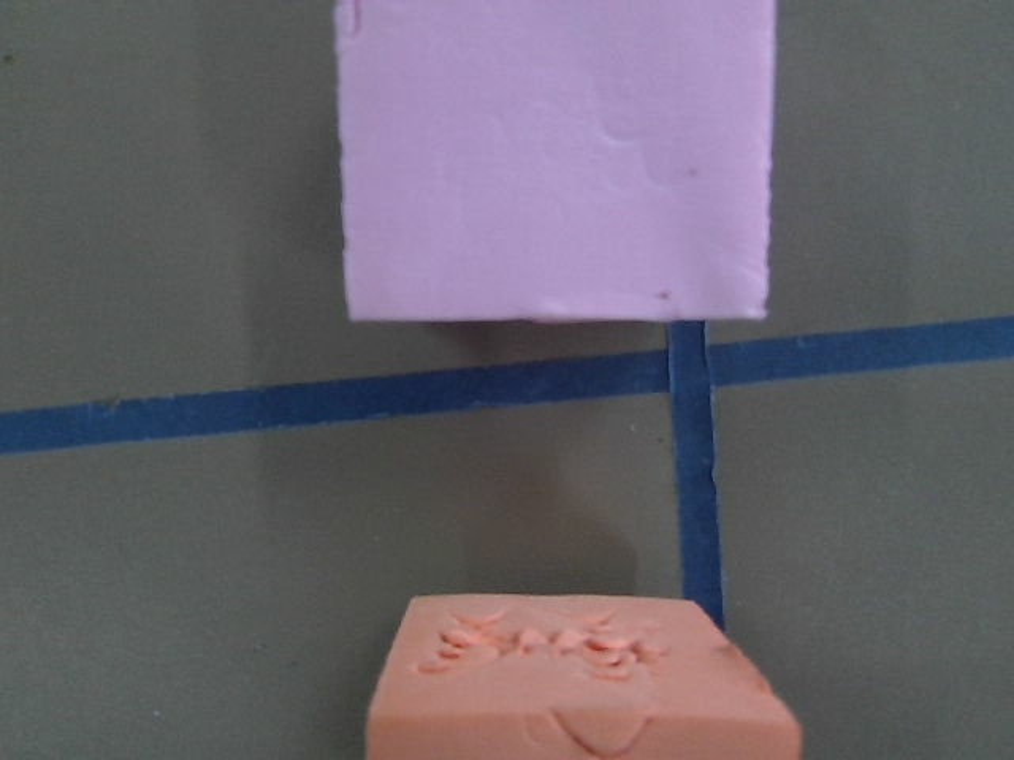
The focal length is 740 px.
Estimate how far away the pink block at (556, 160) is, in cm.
10.6
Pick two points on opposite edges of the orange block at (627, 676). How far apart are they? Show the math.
Actual span ≈ 6.2 cm
Edge pixels: (381, 676), (762, 676)
Span in the image = 762 - 381 = 381 px
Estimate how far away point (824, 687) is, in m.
0.180
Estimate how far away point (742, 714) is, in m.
0.107
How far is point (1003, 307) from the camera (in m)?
0.170
